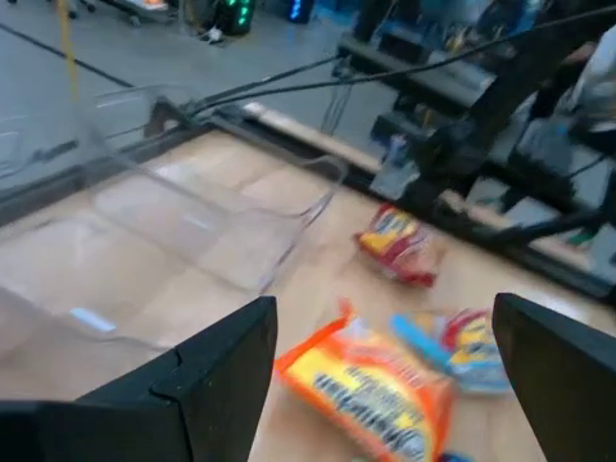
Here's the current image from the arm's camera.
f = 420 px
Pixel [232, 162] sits 0.638 m from the camera.
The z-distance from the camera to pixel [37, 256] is 0.392 m.
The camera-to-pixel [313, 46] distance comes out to 5.179 m.
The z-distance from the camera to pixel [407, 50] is 1.018 m.
